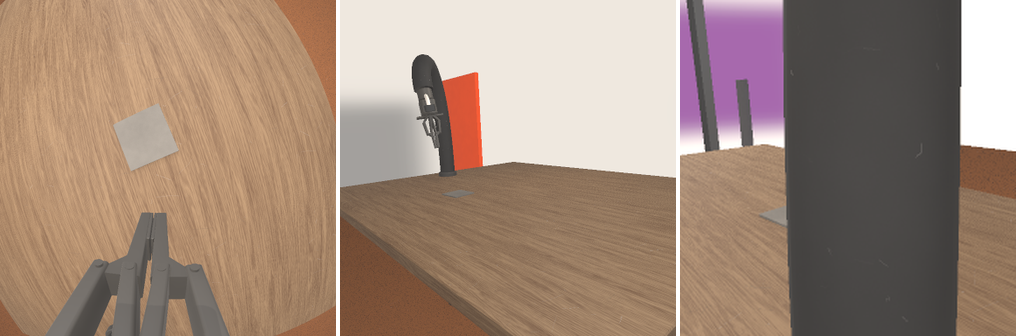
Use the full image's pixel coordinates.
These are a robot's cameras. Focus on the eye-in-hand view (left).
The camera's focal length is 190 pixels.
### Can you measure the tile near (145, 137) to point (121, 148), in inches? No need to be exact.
2 in

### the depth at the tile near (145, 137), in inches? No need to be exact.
12 in

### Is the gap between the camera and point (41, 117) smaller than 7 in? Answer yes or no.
No

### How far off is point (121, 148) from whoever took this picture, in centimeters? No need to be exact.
31 cm

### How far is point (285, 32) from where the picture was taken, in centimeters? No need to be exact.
26 cm

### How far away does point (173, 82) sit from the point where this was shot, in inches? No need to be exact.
12 in

